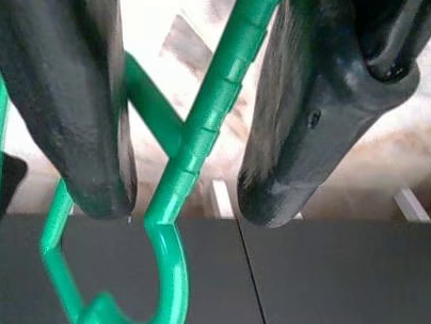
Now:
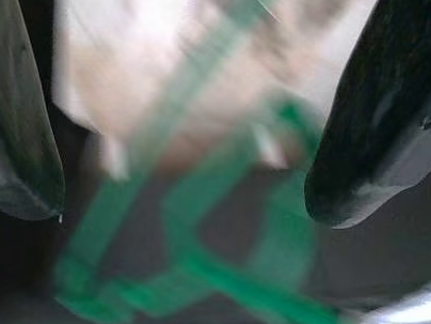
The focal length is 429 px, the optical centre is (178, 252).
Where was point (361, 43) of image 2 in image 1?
on the gripper
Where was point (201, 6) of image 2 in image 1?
[164, 52]
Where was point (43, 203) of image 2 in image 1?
on the gripper
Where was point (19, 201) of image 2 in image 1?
on the gripper
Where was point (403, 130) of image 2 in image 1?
on the gripper
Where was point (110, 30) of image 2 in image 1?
hidden
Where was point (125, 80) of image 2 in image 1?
hidden
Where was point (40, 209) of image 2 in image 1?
on the gripper
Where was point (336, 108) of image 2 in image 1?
on the gripper
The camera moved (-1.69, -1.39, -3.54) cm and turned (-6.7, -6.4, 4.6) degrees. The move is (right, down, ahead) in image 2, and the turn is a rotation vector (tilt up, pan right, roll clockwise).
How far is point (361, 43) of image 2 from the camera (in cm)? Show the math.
Same point in image 1: it moves with the camera, so can't triangulate
Estimated depth: about 7.7 cm
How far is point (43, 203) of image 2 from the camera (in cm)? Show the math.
Same point in image 1: it moves with the camera, so can't triangulate
Estimated depth: about 9.2 cm
